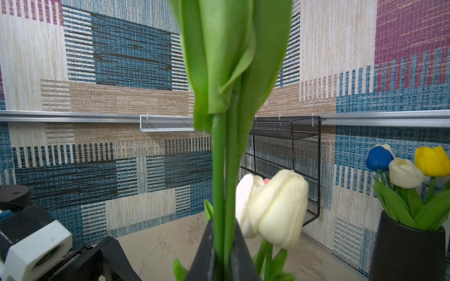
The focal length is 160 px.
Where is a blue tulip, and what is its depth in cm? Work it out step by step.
Position in the image: (380, 157)
Edge pixels: (374, 170), (384, 148)
Apparent size = √((384 - 374)² + (170 - 148)²) = 24 px
Real size ≈ 4.0 cm
Distance from the camera = focal length · real size / apparent size = 160 · 4.0 / 24 = 26.7 cm
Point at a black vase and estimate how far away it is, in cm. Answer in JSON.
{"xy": [408, 256], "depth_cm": 25.1}
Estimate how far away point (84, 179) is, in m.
0.554
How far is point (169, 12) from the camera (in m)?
0.633
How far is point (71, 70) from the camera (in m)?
0.512
